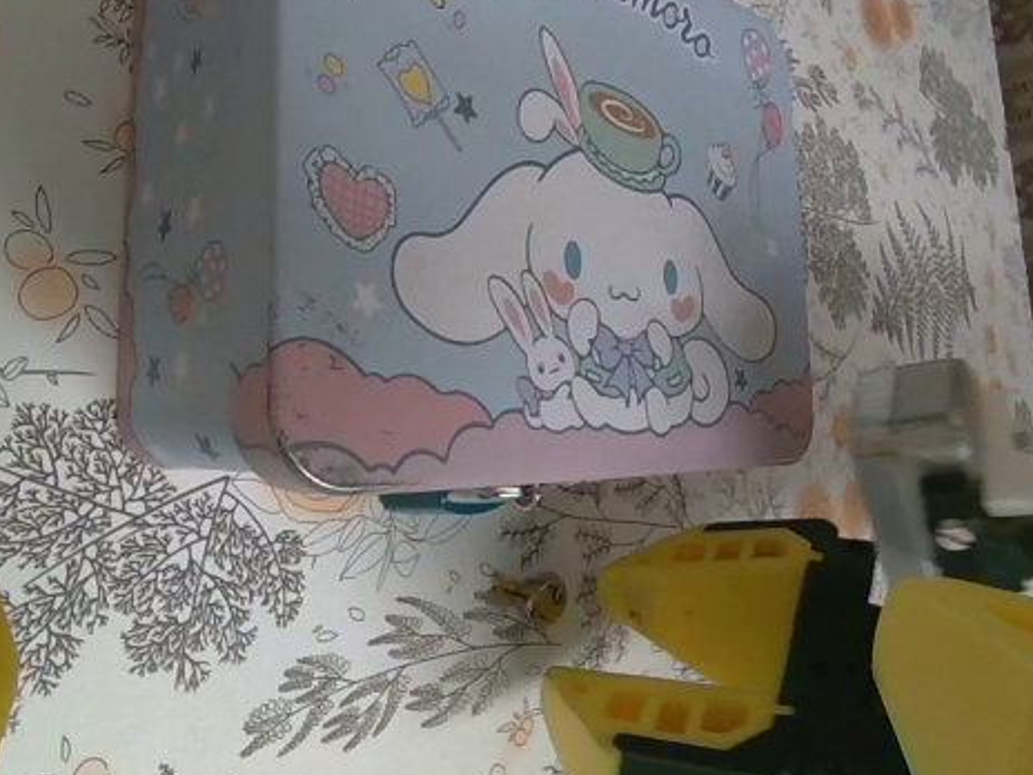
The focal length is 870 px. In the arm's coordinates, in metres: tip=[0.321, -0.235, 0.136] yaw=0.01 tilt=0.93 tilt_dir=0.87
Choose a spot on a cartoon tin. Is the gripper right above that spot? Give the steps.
Cartoon tin: at (439, 105)
Going straight down, the gripper lands at: (69, 561)
Gap right in the picture: about 0.038 m
Gap up in the picture: about 0.086 m
Picture right, in the arm's axes = (cos(yaw), sin(yaw)) = (cos(0.01), sin(0.01)) = (1.000, 0.010)
Picture up, in the arm's axes = (-sin(yaw), cos(yaw)) = (-0.010, 1.000)
Move = gap right * picture right + gap up * picture up = 0.038 * (1.000, 0.010) + 0.086 * (-0.010, 1.000) = (0.037, 0.086) m
Target = tip + move = (0.321, -0.235) + (0.037, 0.086) = (0.358, -0.149) m
Length of the move = sqrt(0.037^2 + 0.086^2) = 0.094 m
Lined up (within 0.02 m)? 0.094 >= 0.02, so no
